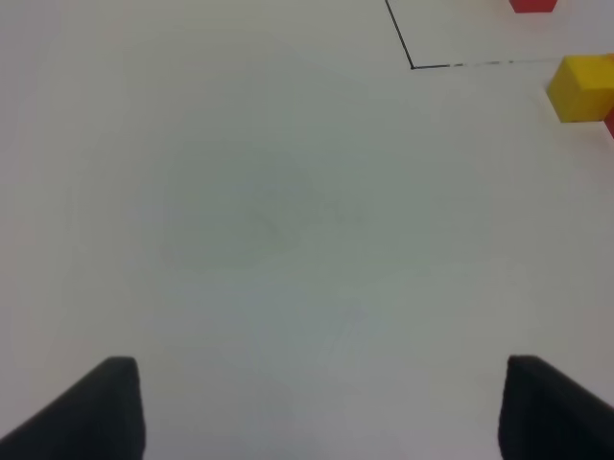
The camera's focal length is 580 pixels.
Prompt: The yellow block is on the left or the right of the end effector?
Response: right

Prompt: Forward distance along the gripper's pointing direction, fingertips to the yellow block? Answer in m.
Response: 0.369

